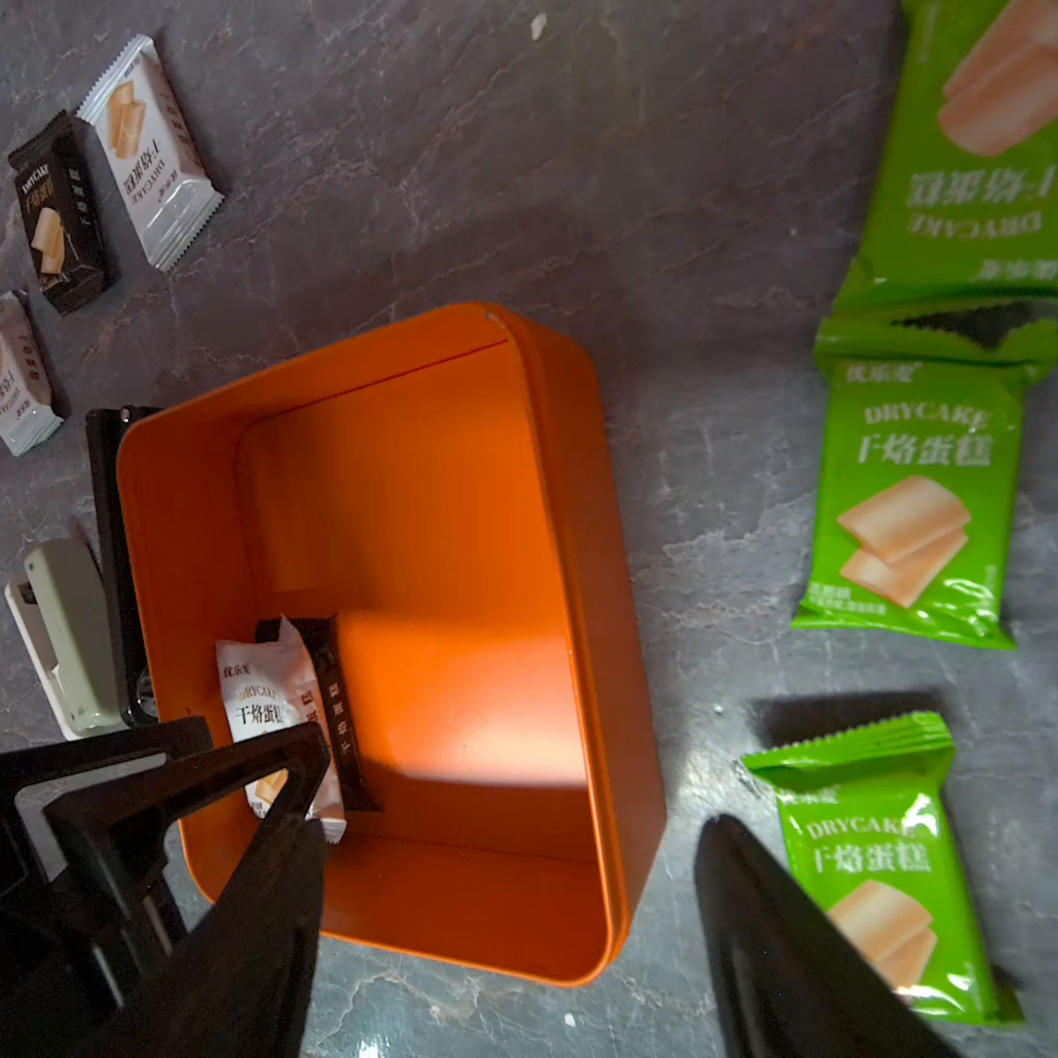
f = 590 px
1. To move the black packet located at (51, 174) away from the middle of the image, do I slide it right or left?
left
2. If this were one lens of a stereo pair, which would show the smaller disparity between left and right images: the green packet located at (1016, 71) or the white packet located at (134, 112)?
the white packet
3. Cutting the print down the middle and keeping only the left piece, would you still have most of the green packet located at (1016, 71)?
no
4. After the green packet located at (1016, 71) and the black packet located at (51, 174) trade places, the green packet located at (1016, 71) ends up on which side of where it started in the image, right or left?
left
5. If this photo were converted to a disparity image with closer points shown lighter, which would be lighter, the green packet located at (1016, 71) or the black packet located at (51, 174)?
the green packet
